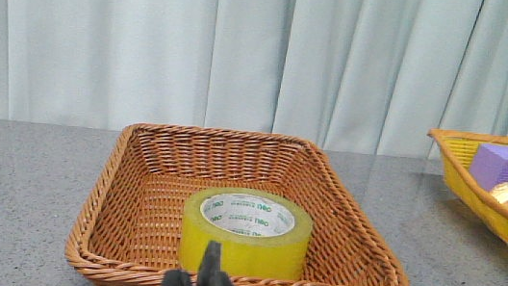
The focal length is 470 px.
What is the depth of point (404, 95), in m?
0.778
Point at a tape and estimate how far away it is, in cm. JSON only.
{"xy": [237, 222], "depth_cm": 45.0}
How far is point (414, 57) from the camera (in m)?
0.752
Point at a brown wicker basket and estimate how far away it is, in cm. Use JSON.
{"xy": [121, 245], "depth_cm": 42.8}
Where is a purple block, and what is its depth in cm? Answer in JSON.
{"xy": [490, 163], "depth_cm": 62.5}
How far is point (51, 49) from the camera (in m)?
0.714
